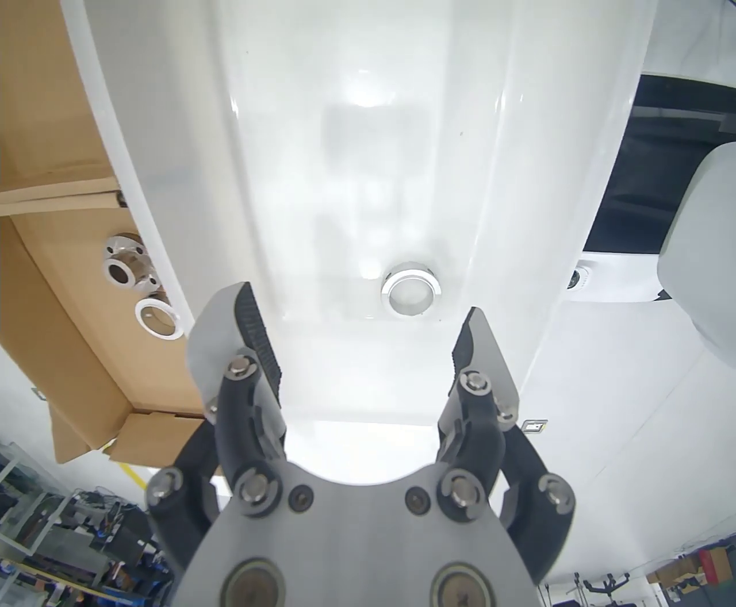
1. Checking: how far is the surface at (367, 228) from the surface at (354, 183)?
1. 6 cm
2. 9 cm
3. 3 cm
3
2. Is the gap between the camera and the surface at (485, 445) smaller than 20 cm?
1. No
2. Yes
2
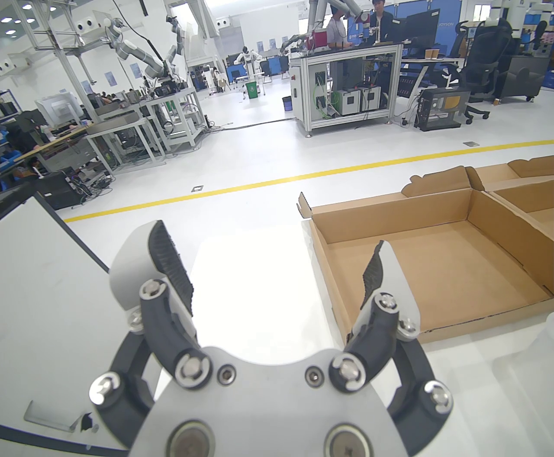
3. Checking: how far is the surface at (119, 114) from the surface at (329, 18)?
1. 339 cm
2. 168 cm
1
4. Is the gap between the camera and the surface at (92, 175) smaller than 800 cm?
1. No
2. Yes
2
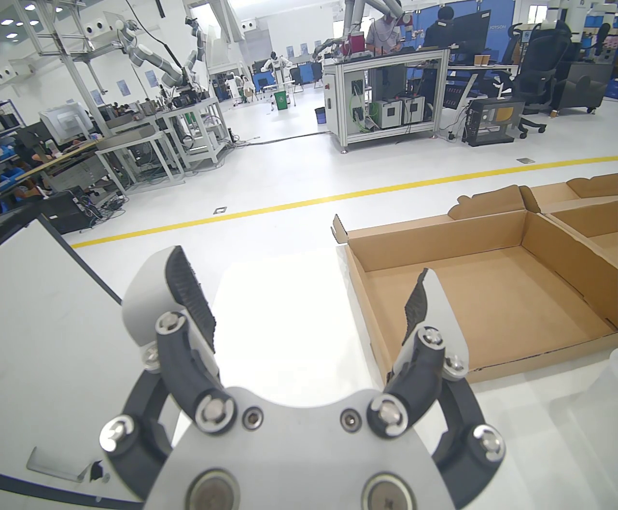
5. Checking: how far is the surface at (124, 186) from the surface at (382, 148)?
1. 370 cm
2. 259 cm
3. 128 cm
4. 182 cm
1
6. Is the gap between the camera and the surface at (479, 92) smaller than 190 cm?
1. No
2. Yes
1
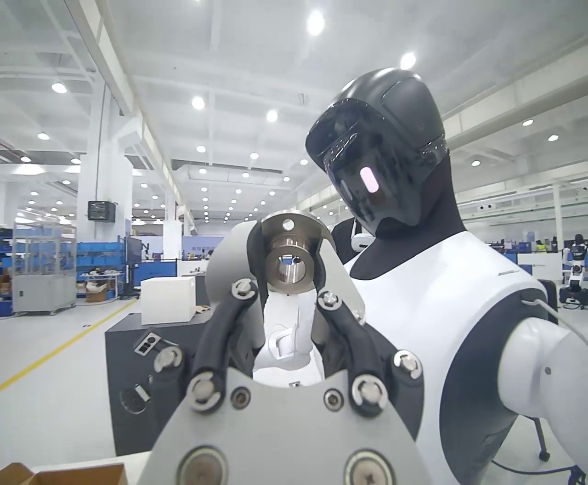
7. Checking: how far is the surface at (228, 440) from the surface at (123, 73)?
1. 595 cm
2. 862 cm
1
8. Is the gap between the camera and the surface at (412, 164) smaller than 40 cm?
1. No
2. Yes
2
